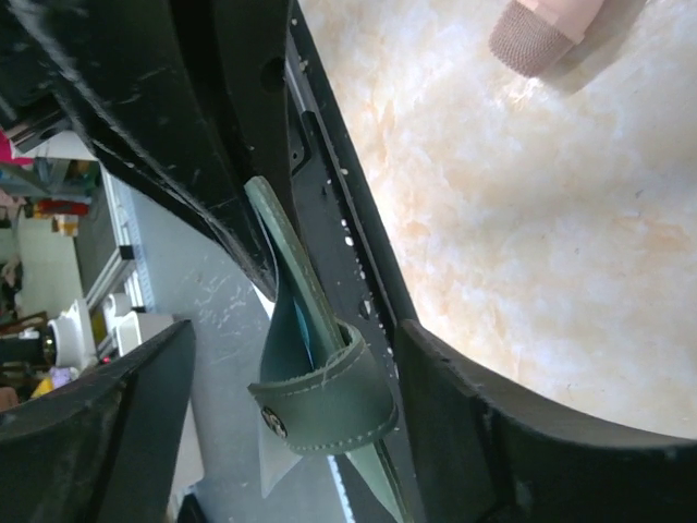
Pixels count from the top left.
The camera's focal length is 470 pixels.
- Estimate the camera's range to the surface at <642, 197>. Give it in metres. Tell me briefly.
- In camera coordinates, the surface at <642, 197> has a depth of 0.279 m.
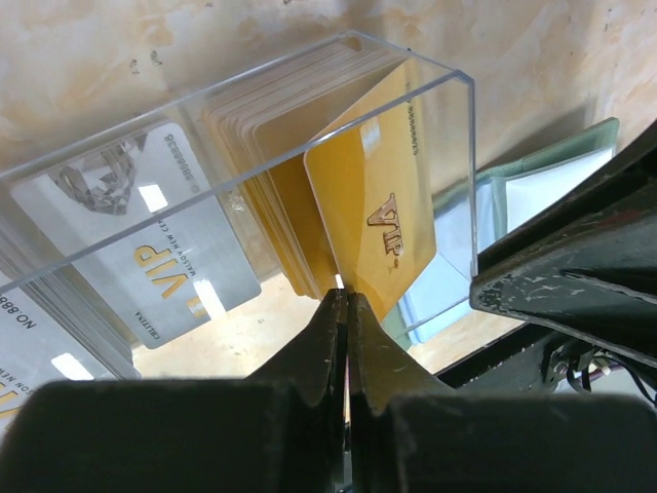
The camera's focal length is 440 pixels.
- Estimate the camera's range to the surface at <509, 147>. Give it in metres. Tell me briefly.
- In camera coordinates, the surface at <509, 147> has a depth of 0.230 m.
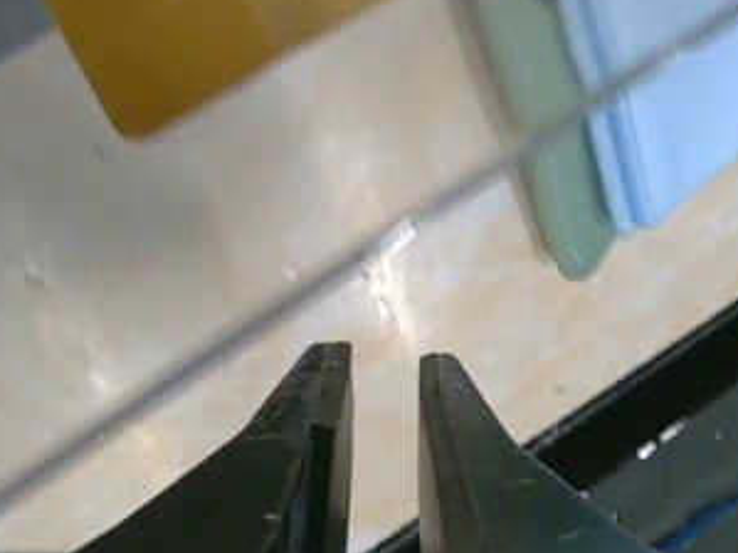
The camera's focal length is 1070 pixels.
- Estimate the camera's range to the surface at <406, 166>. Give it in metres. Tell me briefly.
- In camera coordinates, the surface at <406, 166> has a depth of 0.179 m.
